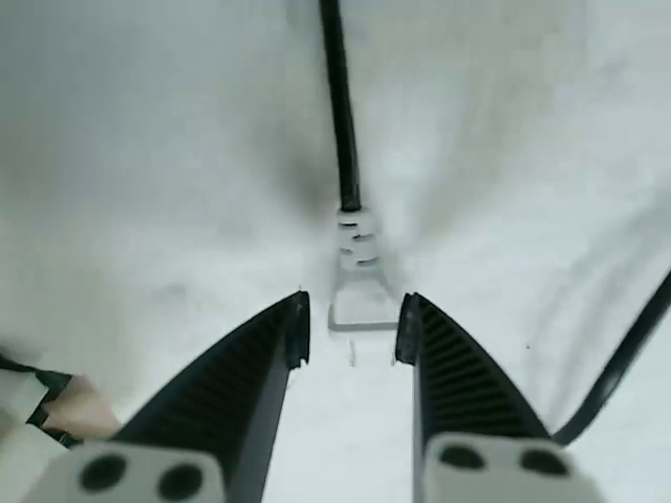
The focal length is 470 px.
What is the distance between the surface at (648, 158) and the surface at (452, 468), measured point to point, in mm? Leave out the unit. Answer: 100
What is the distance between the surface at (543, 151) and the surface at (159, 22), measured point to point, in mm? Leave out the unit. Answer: 101
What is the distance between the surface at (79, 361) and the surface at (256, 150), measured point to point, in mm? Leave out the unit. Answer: 104
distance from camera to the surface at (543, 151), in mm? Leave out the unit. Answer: 124
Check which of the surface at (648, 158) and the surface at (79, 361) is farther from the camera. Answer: surface at (79, 361)
